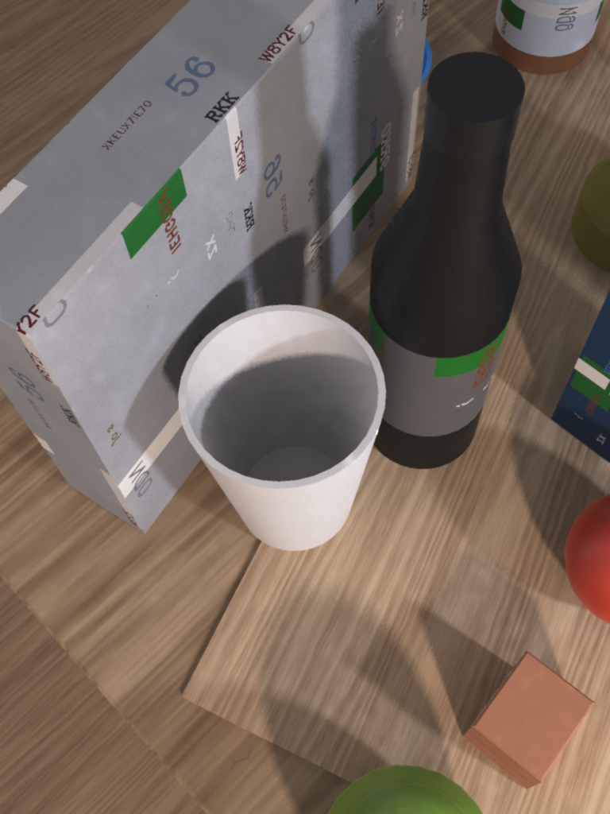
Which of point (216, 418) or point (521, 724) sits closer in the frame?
point (521, 724)

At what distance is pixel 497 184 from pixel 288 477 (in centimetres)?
21.1

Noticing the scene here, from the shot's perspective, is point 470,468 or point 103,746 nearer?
point 470,468

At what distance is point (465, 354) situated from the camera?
372mm

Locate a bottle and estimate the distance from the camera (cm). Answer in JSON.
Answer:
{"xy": [448, 266], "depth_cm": 33.3}

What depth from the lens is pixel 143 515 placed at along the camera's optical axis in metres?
0.45

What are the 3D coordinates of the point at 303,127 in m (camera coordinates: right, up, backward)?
(-0.001, 0.121, -0.396)

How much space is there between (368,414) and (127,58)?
1.38 metres

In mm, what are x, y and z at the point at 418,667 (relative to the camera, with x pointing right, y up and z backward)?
(53, -122, -429)

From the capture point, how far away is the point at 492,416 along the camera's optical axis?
0.49m

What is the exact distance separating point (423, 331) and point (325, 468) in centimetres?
13.6

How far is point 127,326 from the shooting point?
0.35m

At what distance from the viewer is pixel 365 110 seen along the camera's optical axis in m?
0.45

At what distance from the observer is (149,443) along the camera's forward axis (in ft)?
1.37

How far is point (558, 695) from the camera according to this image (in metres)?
0.39

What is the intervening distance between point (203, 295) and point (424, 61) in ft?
0.92

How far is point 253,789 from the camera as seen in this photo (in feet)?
1.34

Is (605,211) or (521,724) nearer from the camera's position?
(521,724)
